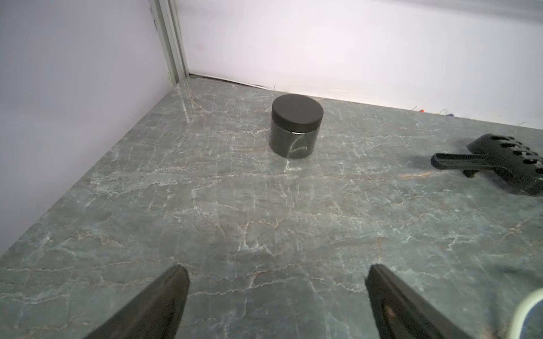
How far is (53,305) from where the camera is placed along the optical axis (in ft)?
0.480

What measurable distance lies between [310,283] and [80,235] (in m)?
0.221

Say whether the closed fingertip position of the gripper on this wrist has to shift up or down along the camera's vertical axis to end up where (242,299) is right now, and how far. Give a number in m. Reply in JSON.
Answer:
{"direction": "down", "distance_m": 0.053}

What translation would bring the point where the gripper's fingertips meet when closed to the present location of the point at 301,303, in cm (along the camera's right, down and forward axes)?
(2.3, 5.6, 6.4)

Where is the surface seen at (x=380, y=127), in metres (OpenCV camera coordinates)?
(0.192, -0.066, 0.343)

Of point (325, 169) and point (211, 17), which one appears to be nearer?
point (325, 169)

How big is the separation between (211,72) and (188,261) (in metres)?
0.366

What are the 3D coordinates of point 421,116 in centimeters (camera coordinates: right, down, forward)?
(29.9, -9.6, 38.4)

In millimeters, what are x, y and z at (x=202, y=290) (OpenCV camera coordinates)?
(-60, 97, 160)

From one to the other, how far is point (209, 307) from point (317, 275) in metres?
0.095

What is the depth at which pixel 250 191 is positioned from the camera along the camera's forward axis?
23.0cm

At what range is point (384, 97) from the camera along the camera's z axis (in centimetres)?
41.0

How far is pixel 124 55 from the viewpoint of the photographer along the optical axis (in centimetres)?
29.5

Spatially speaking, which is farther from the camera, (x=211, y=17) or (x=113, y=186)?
(x=211, y=17)

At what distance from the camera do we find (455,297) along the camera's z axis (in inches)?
6.74

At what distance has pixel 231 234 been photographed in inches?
7.62

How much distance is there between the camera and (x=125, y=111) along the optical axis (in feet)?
0.994

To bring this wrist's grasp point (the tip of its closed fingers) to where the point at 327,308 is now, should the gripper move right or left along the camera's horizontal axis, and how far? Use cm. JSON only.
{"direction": "right", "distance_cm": 4.5}

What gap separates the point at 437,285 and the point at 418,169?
0.513 ft

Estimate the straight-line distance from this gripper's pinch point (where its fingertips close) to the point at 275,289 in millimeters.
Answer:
85

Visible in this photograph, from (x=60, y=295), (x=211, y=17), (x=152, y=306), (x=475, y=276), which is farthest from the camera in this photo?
(x=211, y=17)

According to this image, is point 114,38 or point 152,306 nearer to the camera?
point 152,306

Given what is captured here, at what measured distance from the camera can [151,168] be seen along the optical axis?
0.241m

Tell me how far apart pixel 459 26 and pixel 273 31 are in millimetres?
321

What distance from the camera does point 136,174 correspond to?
233 millimetres

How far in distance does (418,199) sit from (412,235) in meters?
0.057

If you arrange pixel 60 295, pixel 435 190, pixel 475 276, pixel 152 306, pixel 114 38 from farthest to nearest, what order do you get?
1. pixel 114 38
2. pixel 435 190
3. pixel 475 276
4. pixel 60 295
5. pixel 152 306
